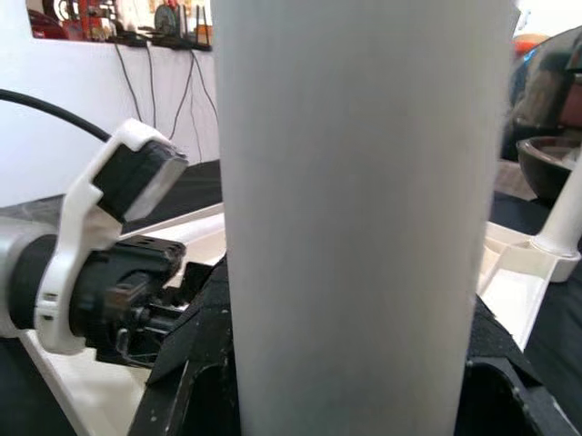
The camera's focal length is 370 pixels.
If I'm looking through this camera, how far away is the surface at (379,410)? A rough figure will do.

0.06 metres

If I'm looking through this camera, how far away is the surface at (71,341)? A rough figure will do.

0.17 metres

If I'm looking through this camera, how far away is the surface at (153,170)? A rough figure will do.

0.16 metres

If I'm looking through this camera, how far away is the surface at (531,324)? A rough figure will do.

0.34 metres

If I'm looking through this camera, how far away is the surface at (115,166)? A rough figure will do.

0.16 metres

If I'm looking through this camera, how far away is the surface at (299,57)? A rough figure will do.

0.05 metres

